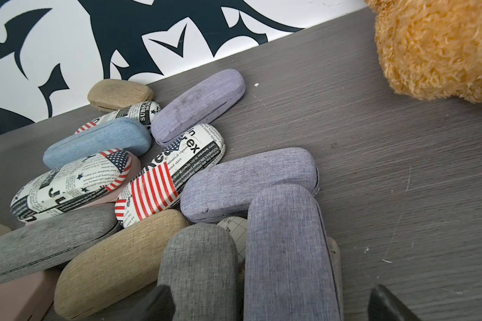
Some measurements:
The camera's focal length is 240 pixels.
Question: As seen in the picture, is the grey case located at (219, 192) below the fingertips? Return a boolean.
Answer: False.

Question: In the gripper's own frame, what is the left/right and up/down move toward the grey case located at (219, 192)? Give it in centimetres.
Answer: To center the grey case located at (219, 192) on the tool axis, the gripper moves 5.9 cm to the left and 5.1 cm down.

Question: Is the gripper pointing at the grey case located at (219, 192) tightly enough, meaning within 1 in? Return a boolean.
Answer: False

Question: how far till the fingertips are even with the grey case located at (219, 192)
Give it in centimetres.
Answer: For the fingertips to be even with the grey case located at (219, 192), the arm must advance 14.8 cm.

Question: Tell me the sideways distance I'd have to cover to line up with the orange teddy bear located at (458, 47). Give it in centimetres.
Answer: Taken left-right from the claw, the orange teddy bear located at (458, 47) is located 10.4 cm to the right.

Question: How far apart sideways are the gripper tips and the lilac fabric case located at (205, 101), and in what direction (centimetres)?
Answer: The arm's lateral step to align the jaws with the lilac fabric case located at (205, 101) is 10.2 cm to the left.

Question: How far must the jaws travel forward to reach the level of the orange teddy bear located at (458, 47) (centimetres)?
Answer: Looking down the gripper's axis, the fingertips are behind the orange teddy bear located at (458, 47) by 8.6 cm.

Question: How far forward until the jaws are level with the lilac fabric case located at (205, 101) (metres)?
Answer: The forward distance from the fingertips along the gripper's axis to the lilac fabric case located at (205, 101) is 0.279 m.

